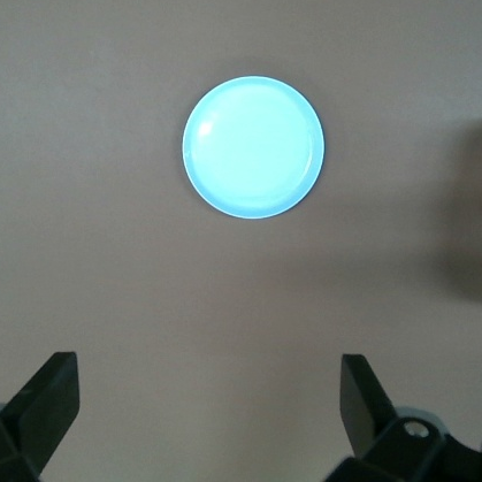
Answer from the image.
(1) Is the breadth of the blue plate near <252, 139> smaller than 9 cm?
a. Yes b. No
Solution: b
